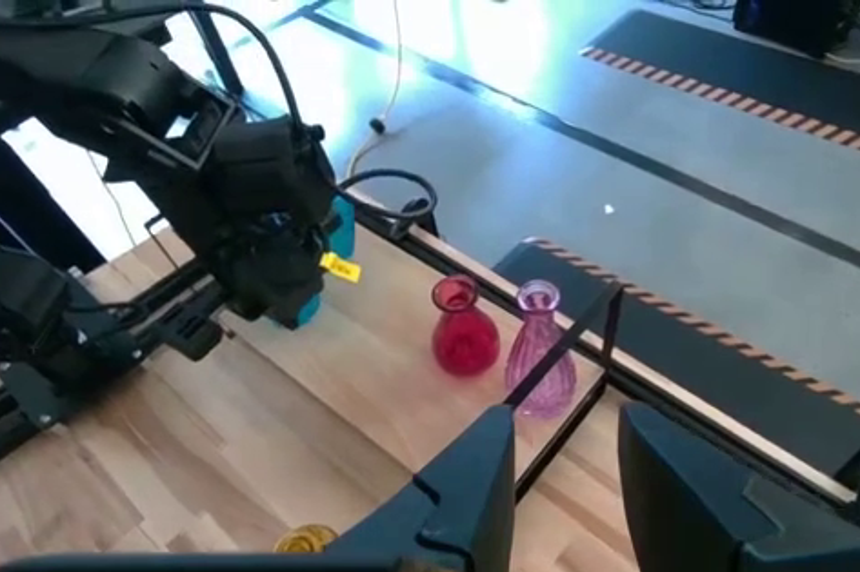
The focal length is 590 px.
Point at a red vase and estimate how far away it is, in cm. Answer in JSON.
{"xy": [466, 336], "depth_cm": 56.3}
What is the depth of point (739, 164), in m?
2.151
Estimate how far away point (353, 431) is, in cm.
61.8
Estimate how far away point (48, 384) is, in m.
0.641
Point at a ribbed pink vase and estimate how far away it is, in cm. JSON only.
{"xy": [539, 298], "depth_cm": 47.2}
